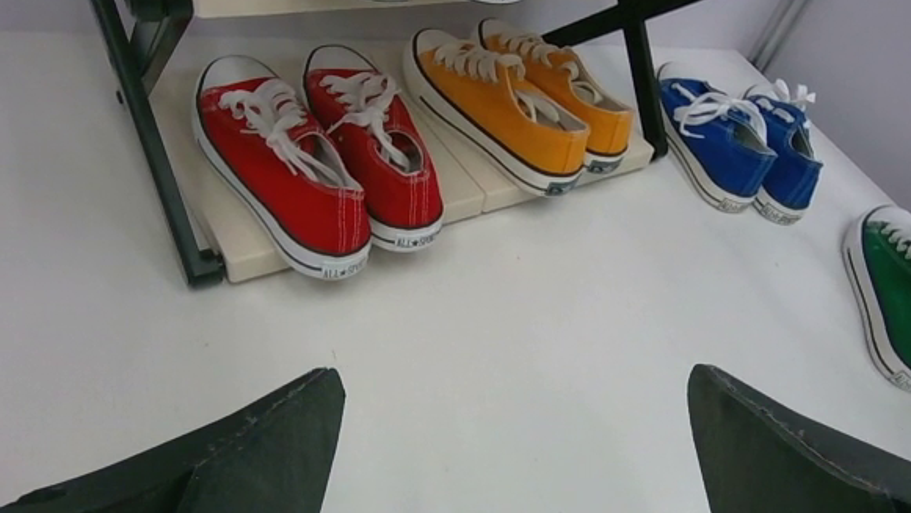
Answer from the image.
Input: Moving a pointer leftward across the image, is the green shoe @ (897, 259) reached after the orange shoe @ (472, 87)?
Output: no
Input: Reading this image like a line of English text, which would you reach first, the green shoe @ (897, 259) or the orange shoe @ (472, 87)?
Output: the orange shoe
